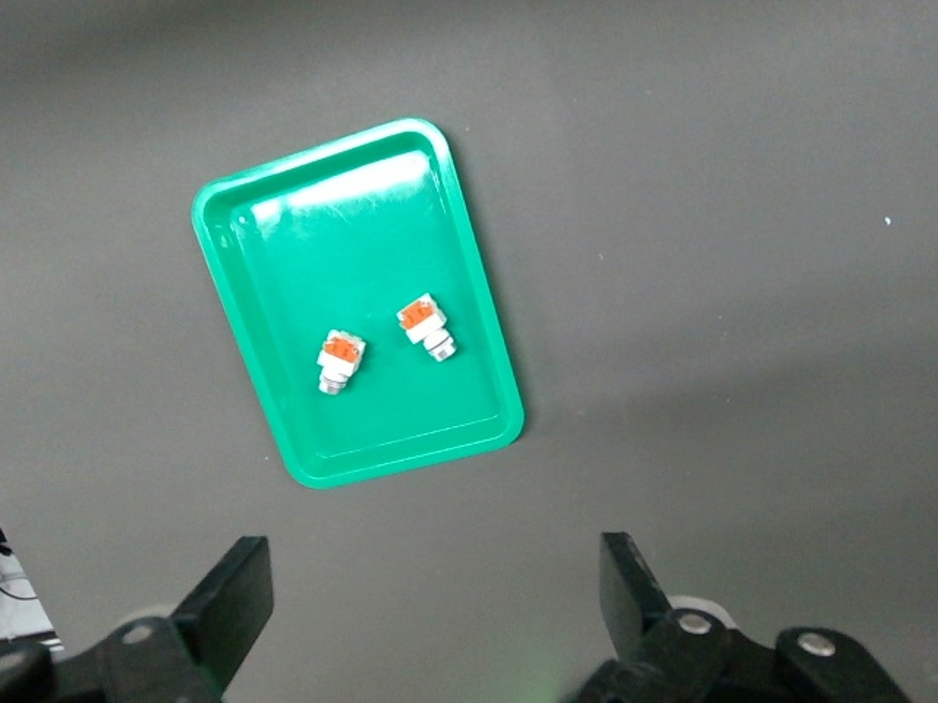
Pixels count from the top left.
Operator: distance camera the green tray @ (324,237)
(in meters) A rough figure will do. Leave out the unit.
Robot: 0.58
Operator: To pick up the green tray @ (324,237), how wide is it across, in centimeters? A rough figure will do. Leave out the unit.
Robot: 26
